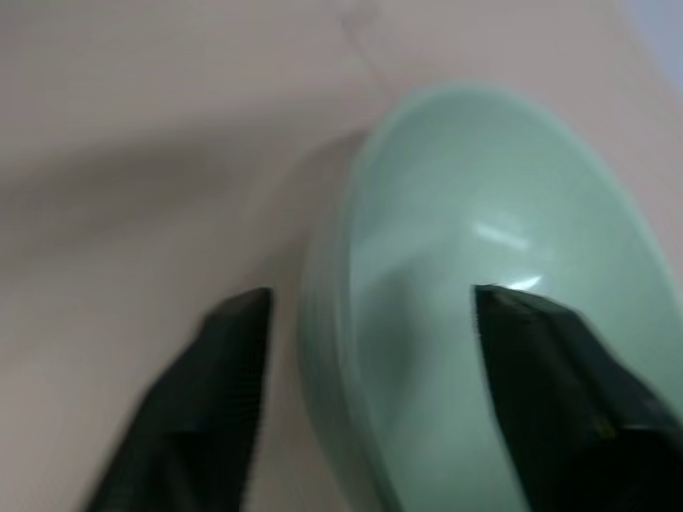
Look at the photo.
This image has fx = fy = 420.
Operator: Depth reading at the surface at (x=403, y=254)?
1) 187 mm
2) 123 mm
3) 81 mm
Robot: 2
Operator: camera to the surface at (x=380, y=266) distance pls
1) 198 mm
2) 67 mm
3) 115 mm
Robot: 3
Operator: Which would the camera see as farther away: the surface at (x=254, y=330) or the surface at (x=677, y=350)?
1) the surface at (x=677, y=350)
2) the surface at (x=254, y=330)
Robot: 1
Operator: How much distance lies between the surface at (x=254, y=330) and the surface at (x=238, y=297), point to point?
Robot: 10 mm
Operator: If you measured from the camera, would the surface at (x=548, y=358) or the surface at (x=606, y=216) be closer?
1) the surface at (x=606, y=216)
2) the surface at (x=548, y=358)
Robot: 2
